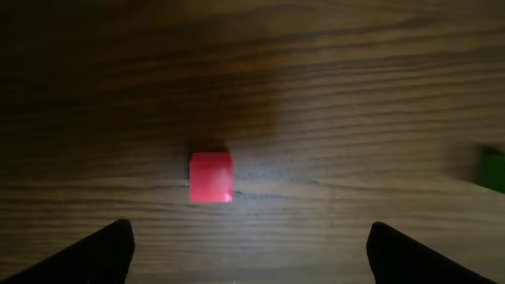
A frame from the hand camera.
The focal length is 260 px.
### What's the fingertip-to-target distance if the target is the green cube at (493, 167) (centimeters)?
Around 21.8 cm

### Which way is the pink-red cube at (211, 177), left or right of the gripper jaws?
Left

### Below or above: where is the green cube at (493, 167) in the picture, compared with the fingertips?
Above

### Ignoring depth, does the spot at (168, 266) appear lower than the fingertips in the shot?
Yes

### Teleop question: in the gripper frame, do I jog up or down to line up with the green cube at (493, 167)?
Down

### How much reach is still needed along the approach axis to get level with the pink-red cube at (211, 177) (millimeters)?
Around 57 mm

